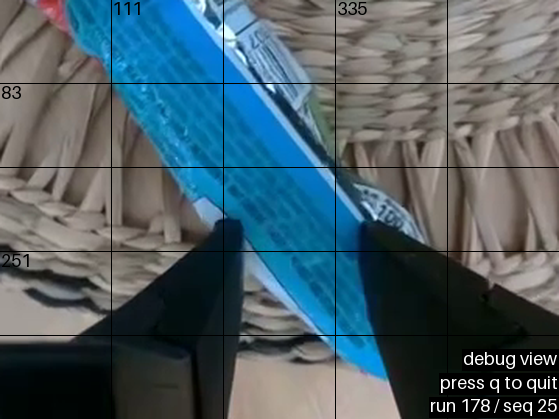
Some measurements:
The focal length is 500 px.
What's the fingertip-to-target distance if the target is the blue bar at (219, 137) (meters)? 0.029 m in a straight line.
